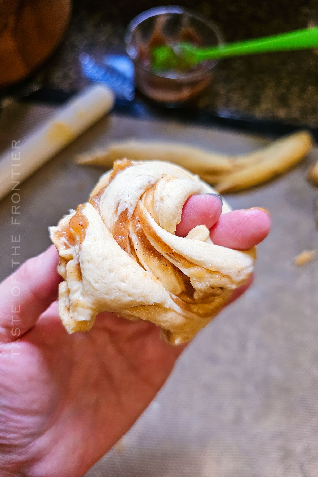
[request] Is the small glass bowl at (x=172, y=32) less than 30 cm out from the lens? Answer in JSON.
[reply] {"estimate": false}
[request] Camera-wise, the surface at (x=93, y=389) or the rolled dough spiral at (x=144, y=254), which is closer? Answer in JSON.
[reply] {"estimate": "rolled dough spiral at (x=144, y=254)"}
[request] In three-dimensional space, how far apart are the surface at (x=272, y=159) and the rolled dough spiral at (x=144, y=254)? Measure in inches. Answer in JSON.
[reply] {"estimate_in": 7.3}
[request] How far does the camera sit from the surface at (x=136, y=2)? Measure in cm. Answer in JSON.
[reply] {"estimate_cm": 41.2}
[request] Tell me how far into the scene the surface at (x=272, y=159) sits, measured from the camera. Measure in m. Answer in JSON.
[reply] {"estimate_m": 0.357}
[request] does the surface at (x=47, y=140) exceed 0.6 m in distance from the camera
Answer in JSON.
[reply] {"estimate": false}
